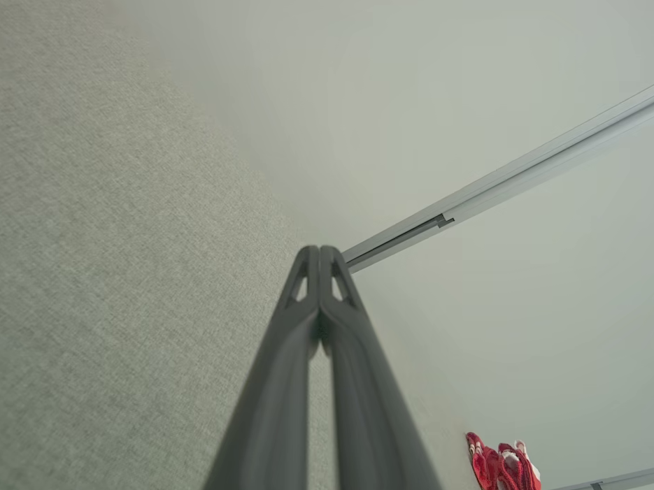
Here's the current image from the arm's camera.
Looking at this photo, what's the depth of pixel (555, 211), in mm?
around 682 mm
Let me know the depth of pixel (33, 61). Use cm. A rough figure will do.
around 21 cm
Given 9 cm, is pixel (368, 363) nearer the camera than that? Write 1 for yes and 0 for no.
1
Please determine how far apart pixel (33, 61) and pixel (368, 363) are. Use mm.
around 288 mm
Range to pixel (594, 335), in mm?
around 811 mm
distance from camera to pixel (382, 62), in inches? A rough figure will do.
around 24 in
